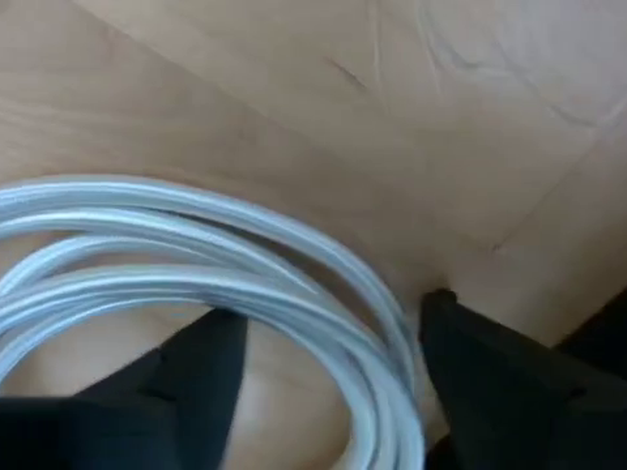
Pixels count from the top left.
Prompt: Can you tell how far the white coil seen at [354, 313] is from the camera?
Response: Somewhere near 10.0 centimeters.

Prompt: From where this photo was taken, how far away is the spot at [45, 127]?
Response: Roughly 7.5 centimeters from the viewpoint.

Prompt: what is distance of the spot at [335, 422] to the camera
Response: About 12.2 centimeters.

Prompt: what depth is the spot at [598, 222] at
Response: It's roughly 9.4 centimeters from the lens.

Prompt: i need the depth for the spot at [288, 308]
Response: Estimated at 9.2 centimeters.

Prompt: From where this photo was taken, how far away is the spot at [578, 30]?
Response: Close to 7.4 centimeters.

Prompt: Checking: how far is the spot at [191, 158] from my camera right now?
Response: About 8.0 centimeters.

